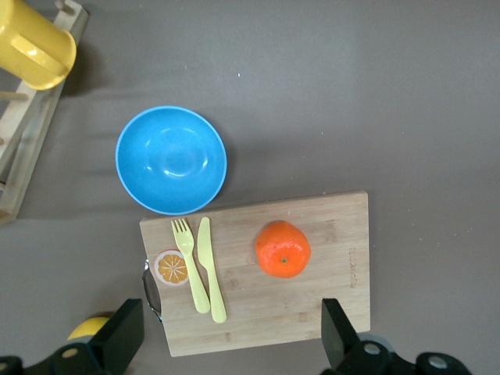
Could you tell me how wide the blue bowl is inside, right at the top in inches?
4.9
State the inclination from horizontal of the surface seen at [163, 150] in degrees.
17
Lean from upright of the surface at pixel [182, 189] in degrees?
54
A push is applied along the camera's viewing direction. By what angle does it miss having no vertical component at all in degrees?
76
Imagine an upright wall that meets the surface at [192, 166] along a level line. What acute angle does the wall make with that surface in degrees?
81
